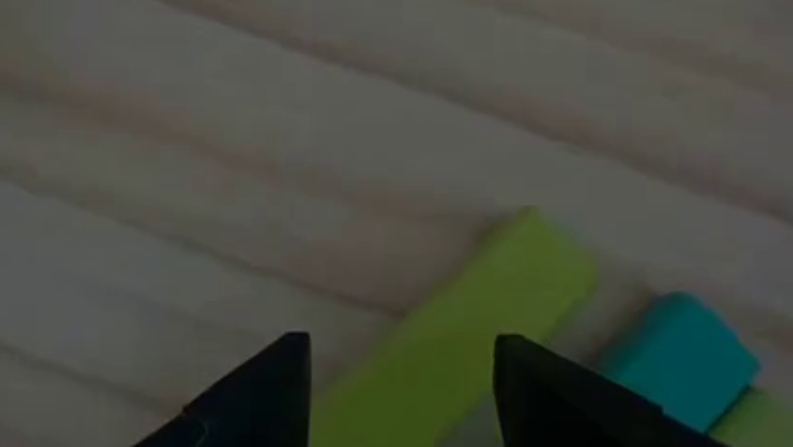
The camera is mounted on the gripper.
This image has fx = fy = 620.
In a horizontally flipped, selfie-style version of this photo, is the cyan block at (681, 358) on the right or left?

left

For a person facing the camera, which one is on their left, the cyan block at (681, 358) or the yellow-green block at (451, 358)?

the cyan block

